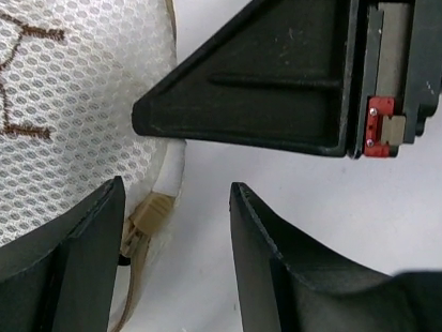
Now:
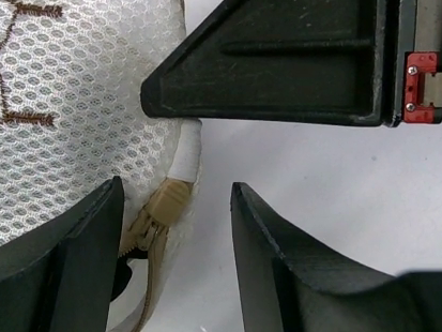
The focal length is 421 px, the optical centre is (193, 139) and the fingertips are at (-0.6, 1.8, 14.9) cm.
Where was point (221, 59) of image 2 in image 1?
[207, 87]
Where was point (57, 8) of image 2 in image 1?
[59, 31]
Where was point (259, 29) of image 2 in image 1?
[243, 63]
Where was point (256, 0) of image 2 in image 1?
[241, 37]
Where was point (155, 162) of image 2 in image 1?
[142, 177]
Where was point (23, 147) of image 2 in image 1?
[20, 157]
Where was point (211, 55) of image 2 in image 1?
[198, 83]
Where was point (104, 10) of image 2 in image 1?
[102, 35]
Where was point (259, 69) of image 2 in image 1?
[241, 98]
